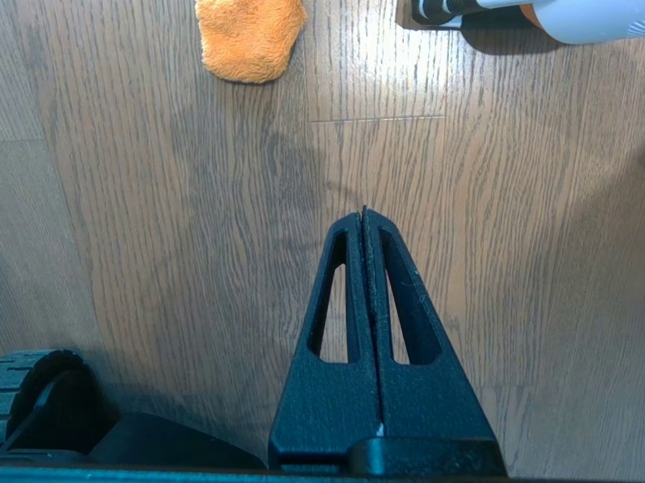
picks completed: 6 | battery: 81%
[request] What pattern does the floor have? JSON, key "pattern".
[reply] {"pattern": "wood grain"}
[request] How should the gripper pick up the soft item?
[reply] Open the jaws, come down over it, and pinch a fold of the fabric gently.
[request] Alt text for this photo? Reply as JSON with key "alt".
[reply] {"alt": "A closed black gripper over a wooden floor, with an orange cloth and part of a white bottle-like object at the top"}
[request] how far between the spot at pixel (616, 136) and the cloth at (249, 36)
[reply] 35.7 cm.
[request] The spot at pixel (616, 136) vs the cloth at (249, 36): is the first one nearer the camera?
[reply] No.
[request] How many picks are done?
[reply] 6 picks
